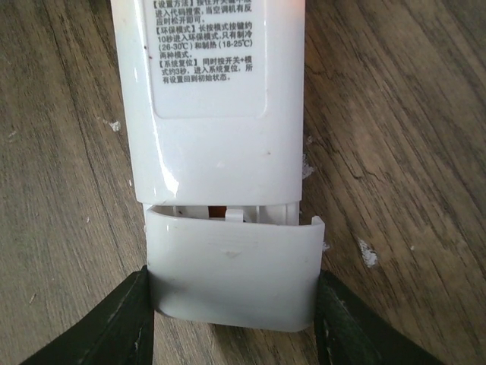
Input: Work out how long the white curved battery cover is. A rough figure will do. Write numbers in words.
Output: five centimetres
